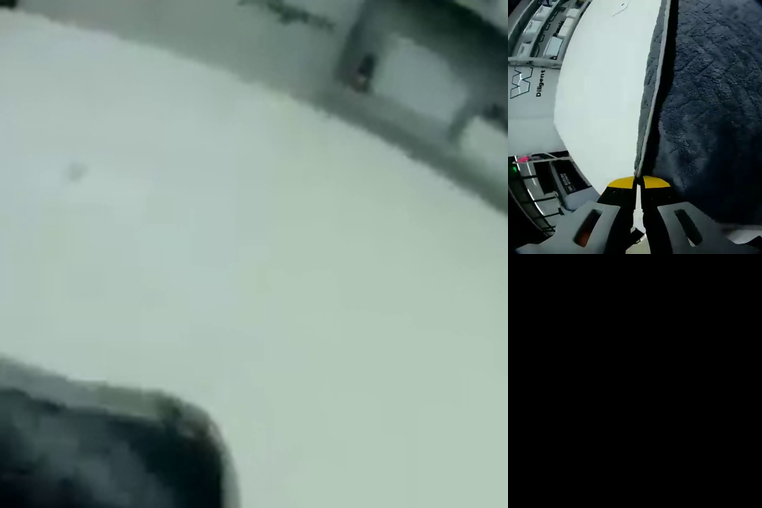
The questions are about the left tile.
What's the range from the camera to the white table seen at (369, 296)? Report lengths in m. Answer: about 0.304 m
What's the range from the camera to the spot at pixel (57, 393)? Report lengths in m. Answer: about 0.153 m
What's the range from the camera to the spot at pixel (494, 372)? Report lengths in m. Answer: about 0.296 m
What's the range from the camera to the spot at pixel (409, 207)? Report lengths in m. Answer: about 0.531 m
